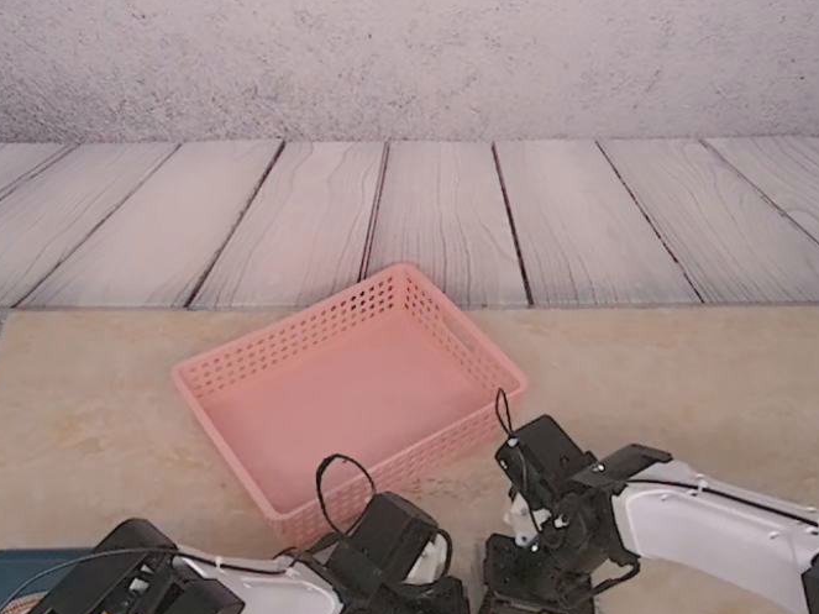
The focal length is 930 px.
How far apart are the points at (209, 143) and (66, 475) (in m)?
0.419
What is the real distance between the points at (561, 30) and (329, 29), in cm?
24.4
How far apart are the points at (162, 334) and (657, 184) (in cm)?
65.1
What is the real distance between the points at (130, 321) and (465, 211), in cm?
46.1
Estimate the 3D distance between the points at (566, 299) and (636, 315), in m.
0.095
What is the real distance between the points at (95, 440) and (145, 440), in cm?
5.9
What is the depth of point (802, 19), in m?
0.970
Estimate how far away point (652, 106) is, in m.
1.048
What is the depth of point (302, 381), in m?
1.142
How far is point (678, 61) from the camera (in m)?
1.005
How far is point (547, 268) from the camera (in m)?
1.225
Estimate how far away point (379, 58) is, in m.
1.005
